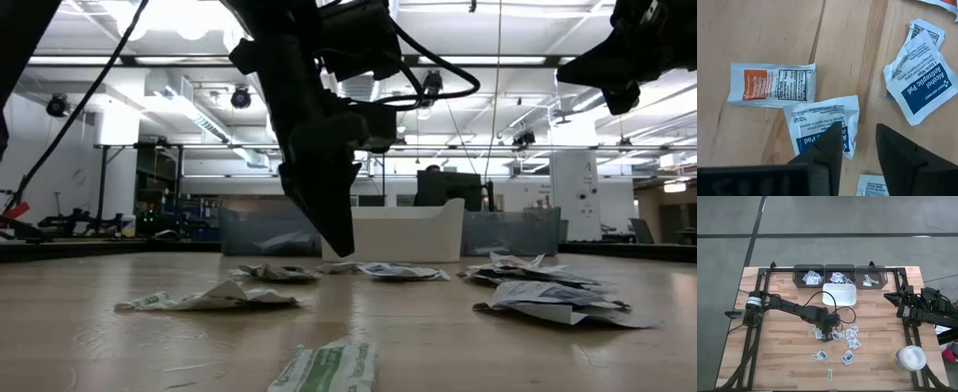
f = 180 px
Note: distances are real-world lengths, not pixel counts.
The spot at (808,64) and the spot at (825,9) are 4.0cm apart.
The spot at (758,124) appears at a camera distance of 13.2cm.
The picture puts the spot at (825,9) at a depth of 12.5cm.
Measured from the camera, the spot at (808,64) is 12.7cm away.
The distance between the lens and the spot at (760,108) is 13.0cm.
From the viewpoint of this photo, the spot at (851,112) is 12.3cm away.
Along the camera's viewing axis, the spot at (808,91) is 12.7cm out.
